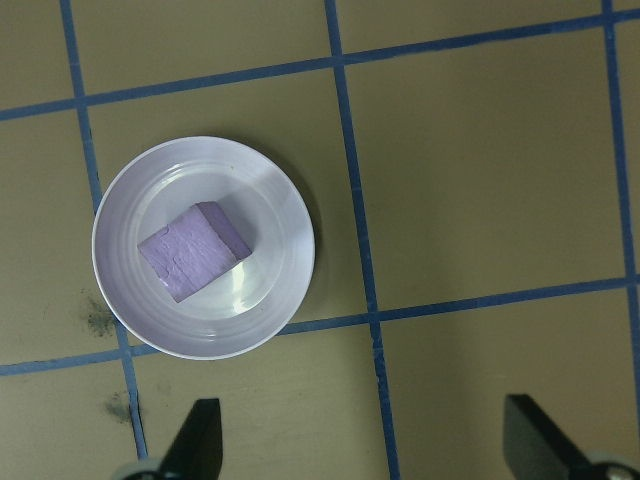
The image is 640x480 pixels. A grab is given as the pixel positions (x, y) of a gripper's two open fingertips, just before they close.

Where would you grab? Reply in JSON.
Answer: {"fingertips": [[176, 206], [221, 290]]}

